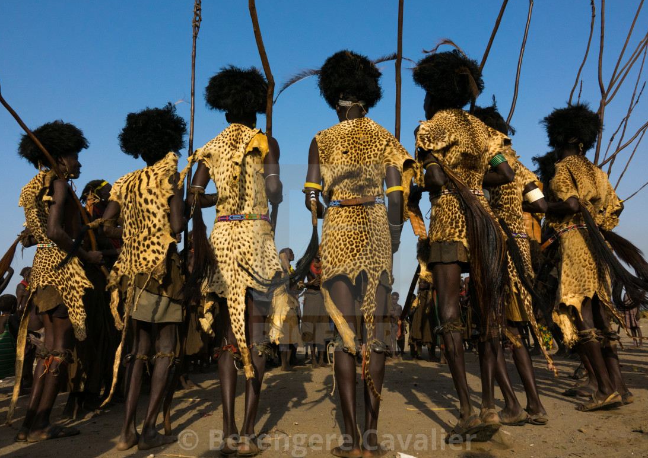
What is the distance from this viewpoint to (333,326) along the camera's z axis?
363cm

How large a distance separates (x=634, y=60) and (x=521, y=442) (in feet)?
18.3

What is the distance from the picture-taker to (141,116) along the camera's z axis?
447 cm

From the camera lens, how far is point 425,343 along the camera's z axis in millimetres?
9843

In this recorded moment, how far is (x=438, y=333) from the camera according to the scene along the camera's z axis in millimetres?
3884

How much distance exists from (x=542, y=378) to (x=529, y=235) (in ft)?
6.29

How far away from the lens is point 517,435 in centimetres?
374

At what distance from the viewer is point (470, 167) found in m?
4.09

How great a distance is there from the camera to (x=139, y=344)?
387 centimetres

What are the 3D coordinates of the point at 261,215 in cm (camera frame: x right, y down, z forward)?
(-48, -11, 385)

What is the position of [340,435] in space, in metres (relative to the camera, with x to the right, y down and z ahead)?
(0.13, 1.61, 3.91)

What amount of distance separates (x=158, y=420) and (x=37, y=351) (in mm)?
1218

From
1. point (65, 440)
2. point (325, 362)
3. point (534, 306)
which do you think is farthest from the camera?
point (325, 362)

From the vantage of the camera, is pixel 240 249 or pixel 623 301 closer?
pixel 240 249

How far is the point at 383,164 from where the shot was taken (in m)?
3.75

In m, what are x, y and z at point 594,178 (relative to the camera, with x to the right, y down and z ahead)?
(2.78, -0.52, 5.12)

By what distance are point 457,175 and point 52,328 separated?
12.1 feet

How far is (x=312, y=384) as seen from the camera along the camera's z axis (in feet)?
22.1

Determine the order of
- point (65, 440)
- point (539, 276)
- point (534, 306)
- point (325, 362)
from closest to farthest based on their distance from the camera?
point (65, 440), point (539, 276), point (534, 306), point (325, 362)

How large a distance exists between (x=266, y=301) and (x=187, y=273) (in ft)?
2.81

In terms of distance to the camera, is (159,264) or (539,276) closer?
(159,264)

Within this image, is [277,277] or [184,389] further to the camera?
[184,389]

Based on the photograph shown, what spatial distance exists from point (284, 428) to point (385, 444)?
98cm
